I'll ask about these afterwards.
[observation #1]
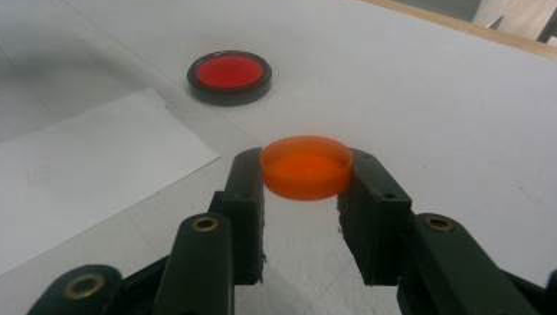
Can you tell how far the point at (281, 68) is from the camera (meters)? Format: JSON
{"value_m": 0.285}

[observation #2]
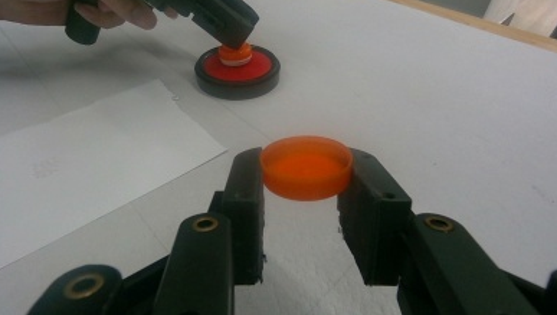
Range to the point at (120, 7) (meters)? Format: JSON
{"value_m": 0.220}

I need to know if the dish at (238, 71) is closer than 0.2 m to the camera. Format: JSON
{"value": false}

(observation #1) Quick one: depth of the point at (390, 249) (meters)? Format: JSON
{"value_m": 0.072}

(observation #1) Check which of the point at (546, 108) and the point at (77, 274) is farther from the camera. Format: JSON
{"value": "point at (546, 108)"}

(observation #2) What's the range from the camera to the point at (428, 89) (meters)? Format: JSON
{"value_m": 0.255}

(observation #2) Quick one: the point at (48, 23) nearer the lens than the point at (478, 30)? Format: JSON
{"value": true}

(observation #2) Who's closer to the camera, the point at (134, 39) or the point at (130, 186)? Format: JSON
{"value": "point at (130, 186)"}

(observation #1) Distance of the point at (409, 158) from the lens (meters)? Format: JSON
{"value_m": 0.204}

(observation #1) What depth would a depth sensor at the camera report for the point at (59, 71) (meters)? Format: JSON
{"value_m": 0.271}

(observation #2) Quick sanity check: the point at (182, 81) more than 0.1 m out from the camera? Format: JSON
{"value": true}

